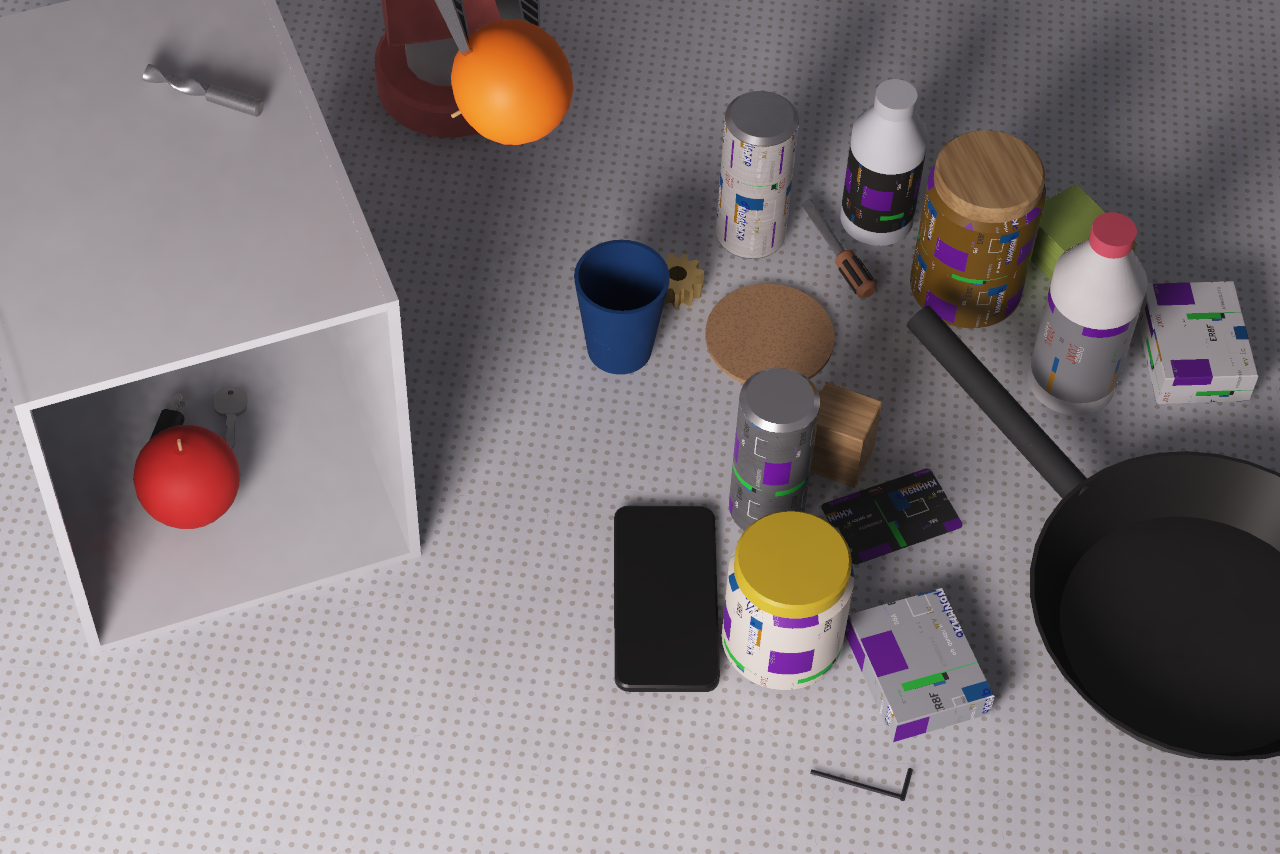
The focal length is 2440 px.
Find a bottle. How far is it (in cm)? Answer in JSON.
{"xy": [884, 167], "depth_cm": 177.9}
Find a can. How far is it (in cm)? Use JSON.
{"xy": [756, 174], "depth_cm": 175.7}
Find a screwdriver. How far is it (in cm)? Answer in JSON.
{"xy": [843, 256], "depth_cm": 182.3}
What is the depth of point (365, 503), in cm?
169.4
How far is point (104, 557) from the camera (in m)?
1.663
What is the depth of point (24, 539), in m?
1.678
